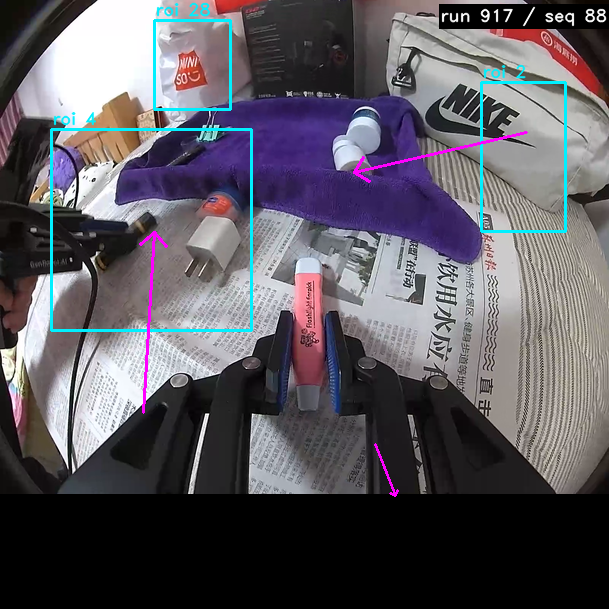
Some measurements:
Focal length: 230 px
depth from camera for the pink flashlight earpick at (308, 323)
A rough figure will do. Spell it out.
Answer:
eleven centimetres
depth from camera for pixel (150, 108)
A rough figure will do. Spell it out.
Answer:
sixty-one centimetres
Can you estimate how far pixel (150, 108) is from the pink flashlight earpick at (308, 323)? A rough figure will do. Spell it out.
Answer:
one hundred centimetres
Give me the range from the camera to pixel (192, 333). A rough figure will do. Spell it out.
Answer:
thirteen centimetres
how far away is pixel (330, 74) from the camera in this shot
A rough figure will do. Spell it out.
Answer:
thirty-two centimetres
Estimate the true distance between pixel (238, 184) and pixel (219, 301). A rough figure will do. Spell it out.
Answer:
nine centimetres
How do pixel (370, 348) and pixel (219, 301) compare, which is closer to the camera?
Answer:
pixel (370, 348)
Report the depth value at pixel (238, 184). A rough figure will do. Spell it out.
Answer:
eighteen centimetres
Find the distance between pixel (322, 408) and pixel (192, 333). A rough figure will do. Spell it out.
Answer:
nine centimetres
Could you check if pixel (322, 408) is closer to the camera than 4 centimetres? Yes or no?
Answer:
no
